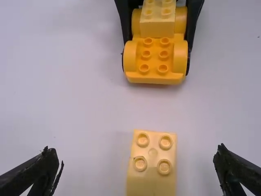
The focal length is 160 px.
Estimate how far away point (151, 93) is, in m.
0.156
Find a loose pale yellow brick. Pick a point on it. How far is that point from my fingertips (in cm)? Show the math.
Where the fingertips would meet: pixel (134, 157), depth ≈ 9.5 cm
Loose pale yellow brick: pixel (151, 171), depth ≈ 10.5 cm
Forward = object depth - fingertip depth = 10.5 - 9.5 = 1.0 cm
Right of the fingertips ≈ 1.1 cm
Down from the fingertips ≈ 1.3 cm
Distance = √(forward² + right² + down²) = √(1.0² + 1.1² + 1.3²) = 2.0 cm
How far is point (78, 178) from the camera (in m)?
0.127
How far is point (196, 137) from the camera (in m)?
0.131
